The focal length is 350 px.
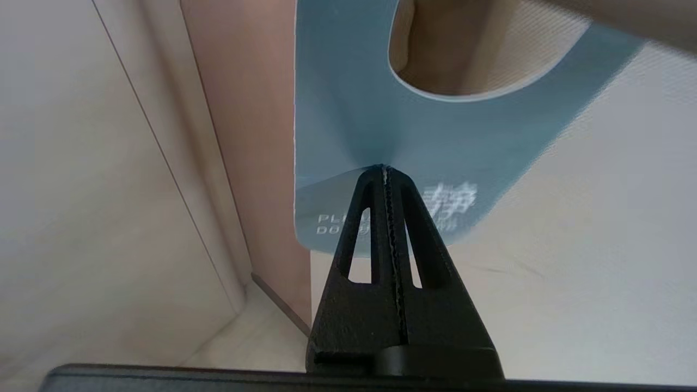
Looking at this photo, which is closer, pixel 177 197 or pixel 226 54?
pixel 226 54

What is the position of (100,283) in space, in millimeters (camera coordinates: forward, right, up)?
(569, -405, -139)

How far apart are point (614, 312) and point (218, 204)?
661 millimetres

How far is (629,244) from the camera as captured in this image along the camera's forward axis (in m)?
0.166

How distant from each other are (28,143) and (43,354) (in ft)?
1.258

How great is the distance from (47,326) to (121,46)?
44.4 cm

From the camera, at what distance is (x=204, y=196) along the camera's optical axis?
0.652m

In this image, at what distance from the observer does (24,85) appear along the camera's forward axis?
0.374 m

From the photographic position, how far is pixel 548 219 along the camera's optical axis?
0.187 m

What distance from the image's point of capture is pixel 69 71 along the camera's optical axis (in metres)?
0.398

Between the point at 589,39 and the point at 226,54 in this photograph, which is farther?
the point at 226,54

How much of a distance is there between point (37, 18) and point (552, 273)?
0.513 meters

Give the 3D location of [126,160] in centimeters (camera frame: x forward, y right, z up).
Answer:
(49.9, -31.7, 5.3)

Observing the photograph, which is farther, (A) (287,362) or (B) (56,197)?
(A) (287,362)

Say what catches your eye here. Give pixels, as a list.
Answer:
- sign (348, 125)

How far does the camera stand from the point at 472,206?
0.190 meters

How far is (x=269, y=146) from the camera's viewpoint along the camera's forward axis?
0.549m

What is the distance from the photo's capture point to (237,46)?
1.451 ft
